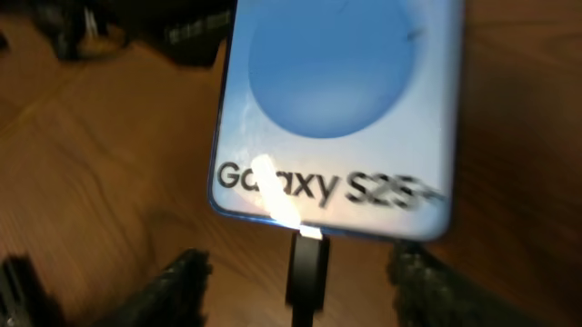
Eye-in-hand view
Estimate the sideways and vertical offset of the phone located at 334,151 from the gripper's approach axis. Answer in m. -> right 0.014 meters and up 0.037 meters
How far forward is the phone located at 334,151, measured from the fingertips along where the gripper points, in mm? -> ~11 millimeters
